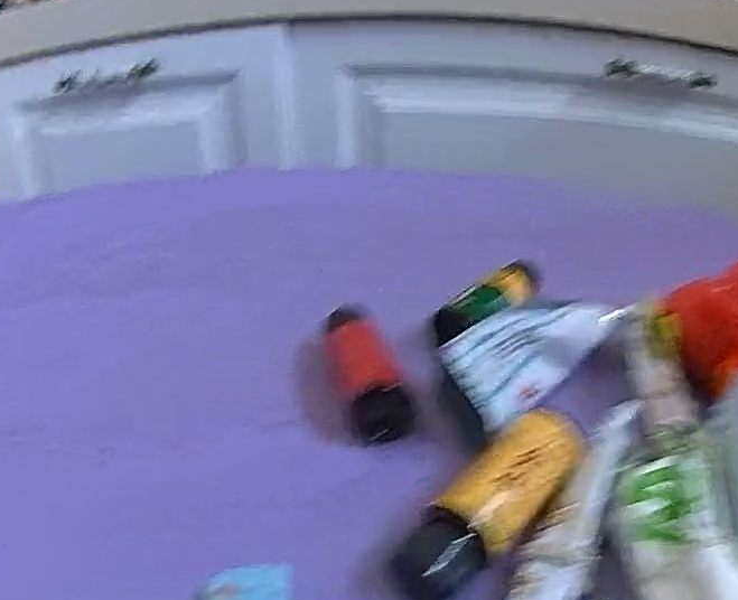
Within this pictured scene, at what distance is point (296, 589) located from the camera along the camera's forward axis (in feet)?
0.562

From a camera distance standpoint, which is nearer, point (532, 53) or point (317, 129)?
point (532, 53)

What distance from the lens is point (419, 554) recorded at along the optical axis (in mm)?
163

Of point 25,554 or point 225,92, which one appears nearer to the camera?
point 25,554

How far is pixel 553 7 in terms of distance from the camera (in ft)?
2.112

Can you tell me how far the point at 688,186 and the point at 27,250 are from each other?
2.211 feet

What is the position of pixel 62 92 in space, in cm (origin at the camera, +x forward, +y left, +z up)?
(69.8, 33.9, 24.9)

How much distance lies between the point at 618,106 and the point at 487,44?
0.512 feet

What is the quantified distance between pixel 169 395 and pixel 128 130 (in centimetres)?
56.7

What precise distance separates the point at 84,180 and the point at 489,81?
469mm

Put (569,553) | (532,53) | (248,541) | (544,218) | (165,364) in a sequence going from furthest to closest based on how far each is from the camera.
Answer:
(532,53)
(544,218)
(165,364)
(248,541)
(569,553)

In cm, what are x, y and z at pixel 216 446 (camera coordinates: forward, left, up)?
(22.8, 5.2, -4.9)

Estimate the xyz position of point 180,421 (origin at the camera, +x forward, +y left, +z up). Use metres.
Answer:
(0.241, 0.069, -0.042)

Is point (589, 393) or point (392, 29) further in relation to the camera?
point (392, 29)

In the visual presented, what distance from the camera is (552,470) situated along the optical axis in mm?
188

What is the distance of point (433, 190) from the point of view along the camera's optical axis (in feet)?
1.507

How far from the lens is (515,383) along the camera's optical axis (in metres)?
0.233

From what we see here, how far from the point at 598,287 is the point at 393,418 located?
0.163 meters

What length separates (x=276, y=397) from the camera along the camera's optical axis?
25.3 centimetres

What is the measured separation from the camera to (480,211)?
1.410 feet

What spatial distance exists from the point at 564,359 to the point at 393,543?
0.355 ft

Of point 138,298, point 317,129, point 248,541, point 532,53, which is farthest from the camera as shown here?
point 317,129

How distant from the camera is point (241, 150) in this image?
74.5 centimetres
